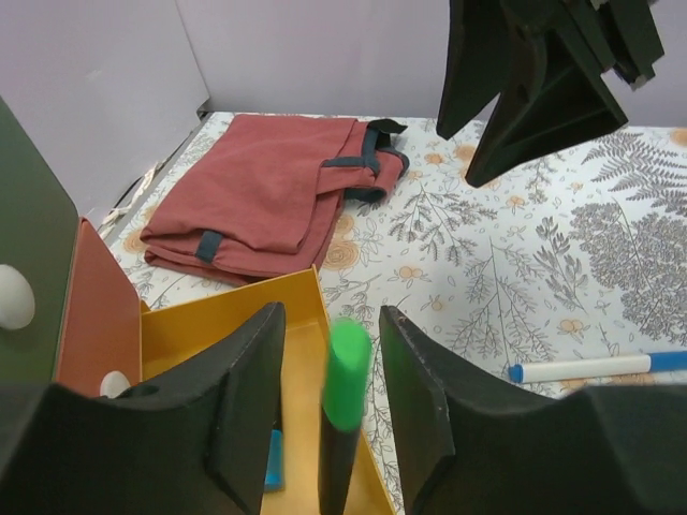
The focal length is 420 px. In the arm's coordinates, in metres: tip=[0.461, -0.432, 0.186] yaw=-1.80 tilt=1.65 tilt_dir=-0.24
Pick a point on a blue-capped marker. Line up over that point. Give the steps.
Blue-capped marker: pixel (655, 362)
Where the gripper would land: (361, 464)
Gap right in the picture ≈ 0.202 m
Gap up in the picture ≈ 0.057 m
Picture right, in the arm's axes = (cos(yaw), sin(yaw)) = (cos(-1.80), sin(-1.80)) = (-0.227, -0.974)
Picture up, in the arm's axes = (-sin(yaw), cos(yaw)) = (0.974, -0.227)
Move = gap right × picture right + gap up × picture up = 0.202 × (-0.227, -0.974) + 0.057 × (0.974, -0.227) = (0.010, -0.210) m
Goal = tip + move = (0.461, -0.432) + (0.010, -0.210) = (0.471, -0.642) m
Distance to move = √(0.010² + (-0.210)²) = 0.210 m
Lined up to begin with (within 0.02 m)? 0.210 ≥ 0.02, so no
